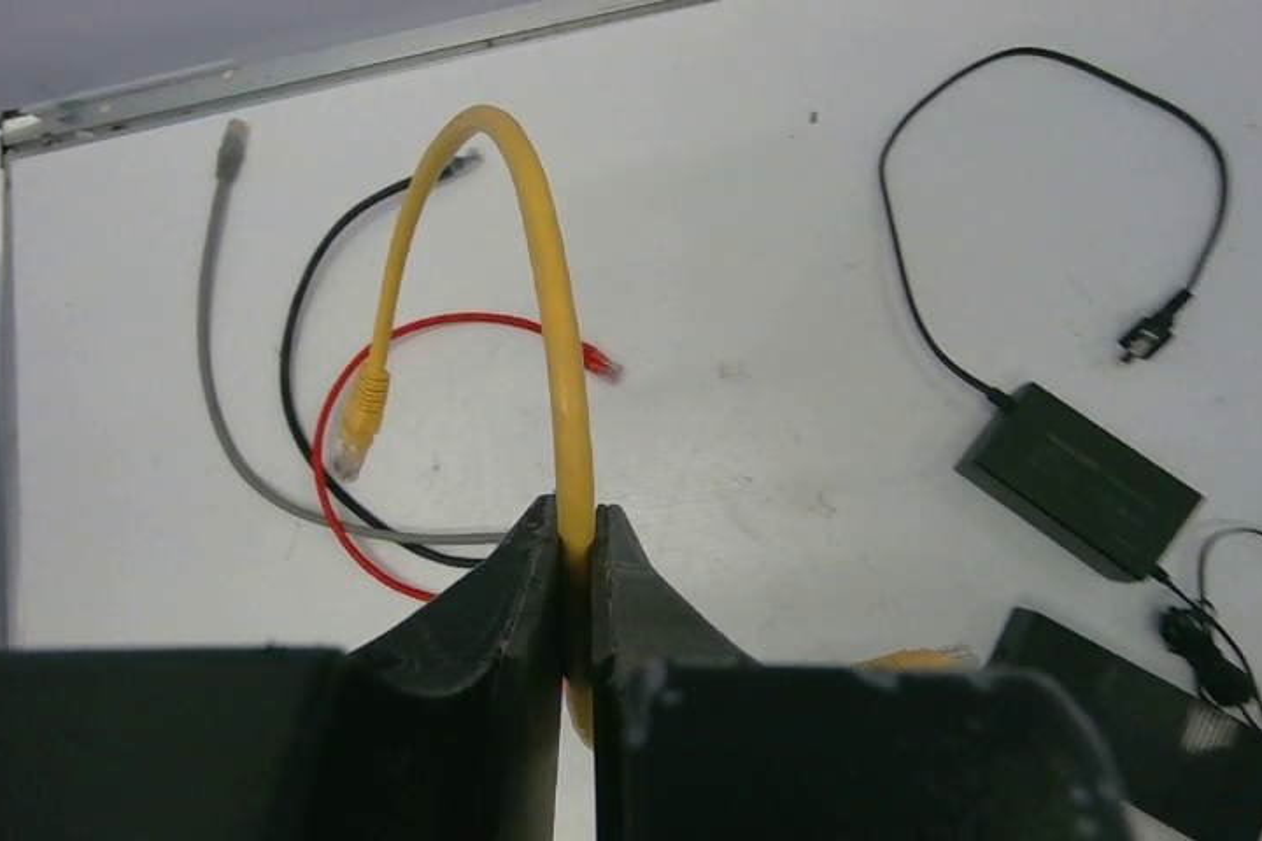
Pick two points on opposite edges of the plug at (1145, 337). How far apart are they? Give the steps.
Actual span: about 5.0 cm
Edges: (1120, 360), (1187, 302)
Span in the image = sqrt((1187 - 1120)^2 + (360 - 302)^2) = 89 px
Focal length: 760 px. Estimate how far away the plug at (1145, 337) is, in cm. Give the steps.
Depth = focal length * actual span / span in the image = 760 * 5.0 / 89 = 42.7 cm
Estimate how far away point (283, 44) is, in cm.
53.8
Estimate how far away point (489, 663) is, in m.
0.07
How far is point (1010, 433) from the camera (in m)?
0.41
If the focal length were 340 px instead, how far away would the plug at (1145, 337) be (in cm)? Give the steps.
Depth = focal length * actual span / span in the image = 340 * 5.0 / 89 = 19.1 cm
